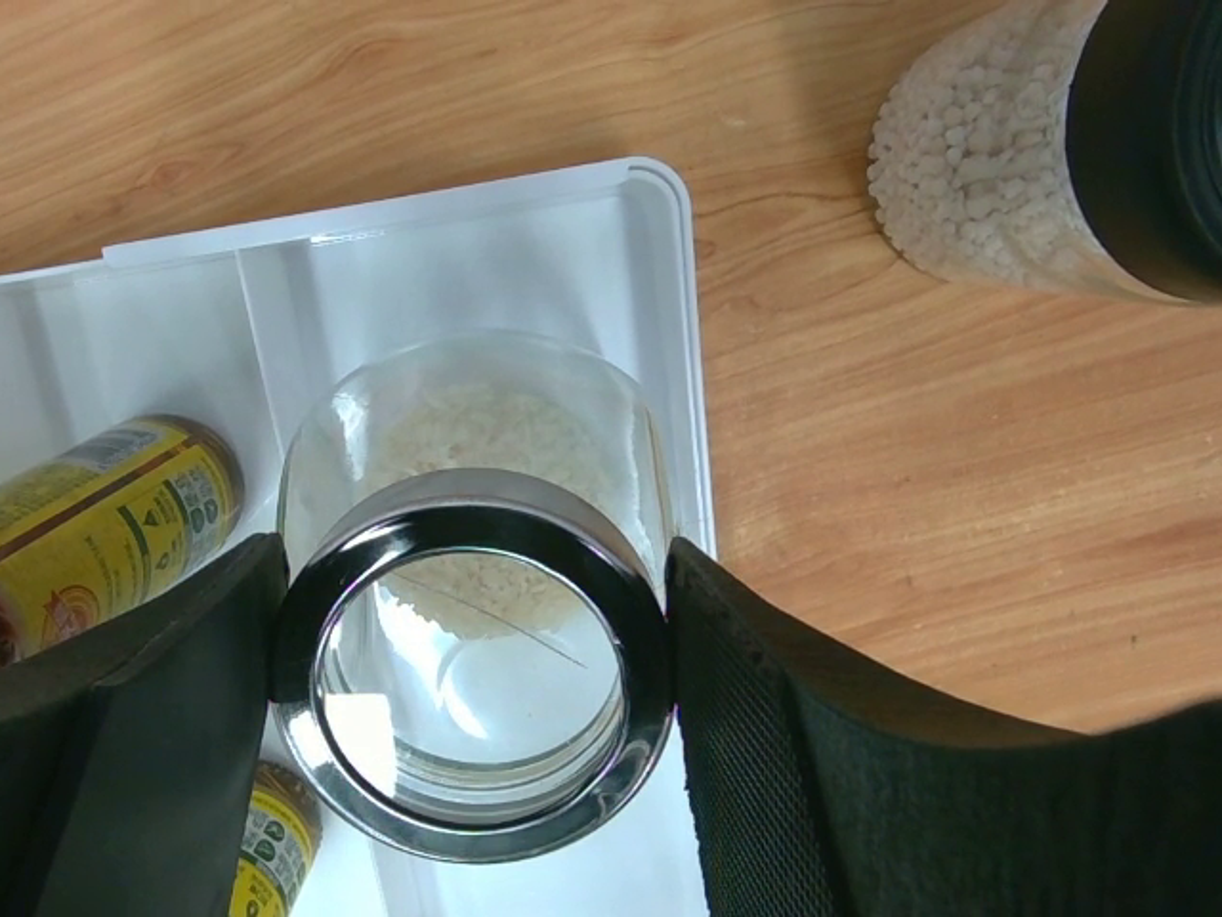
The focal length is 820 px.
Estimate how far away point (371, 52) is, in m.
0.214
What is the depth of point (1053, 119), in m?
0.135
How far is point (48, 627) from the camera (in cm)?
14.9
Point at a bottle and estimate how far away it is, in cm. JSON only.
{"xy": [60, 549], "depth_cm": 15.7}
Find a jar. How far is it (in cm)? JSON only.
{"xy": [470, 648], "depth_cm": 13.6}
